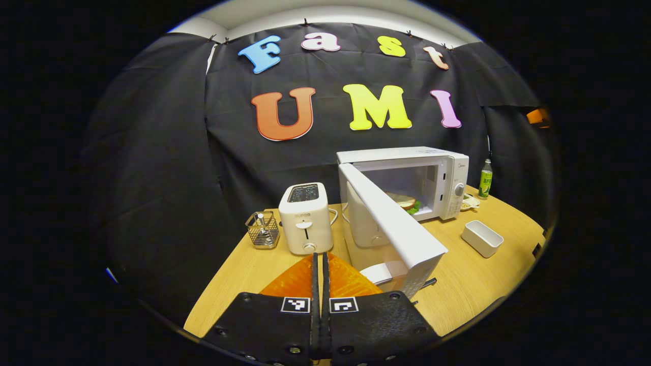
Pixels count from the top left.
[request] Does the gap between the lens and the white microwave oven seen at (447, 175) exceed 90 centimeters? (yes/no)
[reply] No.
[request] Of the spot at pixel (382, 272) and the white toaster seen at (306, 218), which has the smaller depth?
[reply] The spot at pixel (382, 272).
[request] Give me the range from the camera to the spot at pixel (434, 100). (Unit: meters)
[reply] Approx. 0.668 meters.
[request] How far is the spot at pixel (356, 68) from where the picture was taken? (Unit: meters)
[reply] Approx. 0.634 meters.
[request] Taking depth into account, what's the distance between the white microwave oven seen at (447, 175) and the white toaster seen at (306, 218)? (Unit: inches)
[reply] Approx. 16.9 inches.
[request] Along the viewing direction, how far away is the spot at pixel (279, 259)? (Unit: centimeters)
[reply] Approx. 37.5 centimeters.
